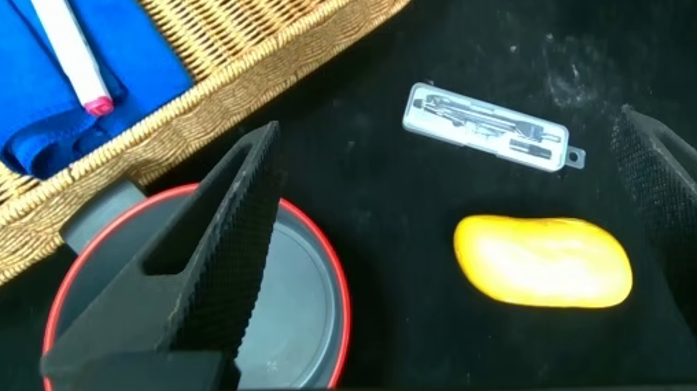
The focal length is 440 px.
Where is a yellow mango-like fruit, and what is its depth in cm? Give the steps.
Location: (541, 262)
Endpoints: (458, 258), (629, 265)
Apparent size = sqrt((629 - 458)^2 + (265 - 258)^2) = 171 px
Real size: about 11.1 cm
Depth = focal length * real size / apparent size = 440 * 11.1 / 171 = 28.6 cm
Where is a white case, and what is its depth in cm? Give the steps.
Location: (446, 117)
Endpoints: (408, 104), (584, 156)
Apparent size = sqrt((584 - 408)^2 + (156 - 104)^2) = 184 px
Real size: about 14.5 cm
Depth = focal length * real size / apparent size = 440 * 14.5 / 184 = 34.7 cm
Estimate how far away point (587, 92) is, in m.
0.37
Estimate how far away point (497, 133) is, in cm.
33.3
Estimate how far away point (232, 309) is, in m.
0.08
